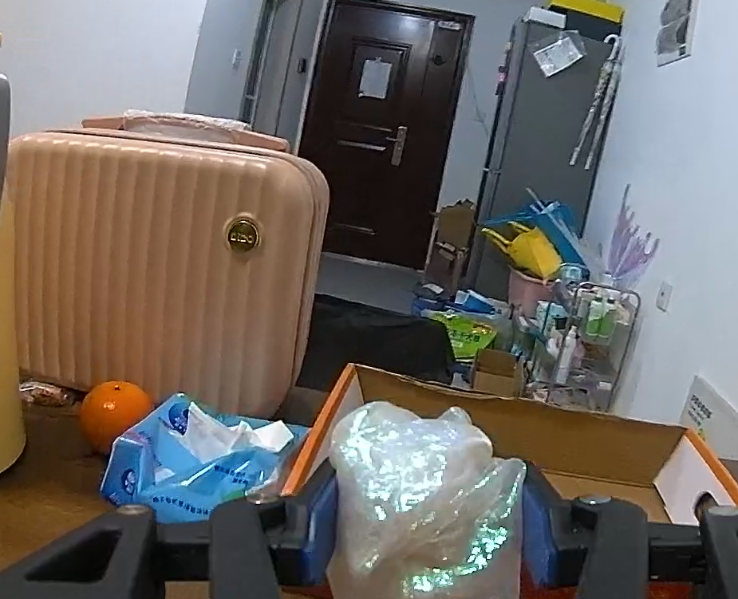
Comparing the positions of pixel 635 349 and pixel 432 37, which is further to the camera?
pixel 432 37

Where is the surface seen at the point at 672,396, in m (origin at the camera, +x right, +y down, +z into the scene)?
(0.889, 0.283, 1.583)

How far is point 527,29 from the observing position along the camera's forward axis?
273.9 cm

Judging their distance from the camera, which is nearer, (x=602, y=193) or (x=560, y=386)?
(x=560, y=386)

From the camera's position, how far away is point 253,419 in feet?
1.49

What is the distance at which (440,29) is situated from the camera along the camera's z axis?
4.38 meters

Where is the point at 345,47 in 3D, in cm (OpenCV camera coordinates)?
(-21.9, -202.3, 450.5)

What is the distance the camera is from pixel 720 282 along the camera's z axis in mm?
1413

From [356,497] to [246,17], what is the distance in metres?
3.35

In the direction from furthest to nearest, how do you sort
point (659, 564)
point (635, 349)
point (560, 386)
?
1. point (560, 386)
2. point (635, 349)
3. point (659, 564)

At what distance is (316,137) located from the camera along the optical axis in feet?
15.45

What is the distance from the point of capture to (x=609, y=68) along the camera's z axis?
270.1 cm

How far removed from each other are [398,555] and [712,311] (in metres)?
1.61

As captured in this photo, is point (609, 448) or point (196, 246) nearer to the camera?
point (196, 246)

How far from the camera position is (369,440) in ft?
0.46

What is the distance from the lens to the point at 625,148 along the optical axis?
246.5 cm

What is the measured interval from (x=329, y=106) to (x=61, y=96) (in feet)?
8.10

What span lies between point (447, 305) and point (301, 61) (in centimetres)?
237.4

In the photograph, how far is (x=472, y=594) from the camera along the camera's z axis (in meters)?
0.12

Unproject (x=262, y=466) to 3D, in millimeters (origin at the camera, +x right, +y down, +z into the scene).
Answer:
(-71, 108, 377)

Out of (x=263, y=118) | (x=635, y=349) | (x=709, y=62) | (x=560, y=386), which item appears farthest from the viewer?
(x=263, y=118)

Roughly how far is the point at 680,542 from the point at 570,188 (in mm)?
3045

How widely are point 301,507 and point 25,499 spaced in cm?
35.7
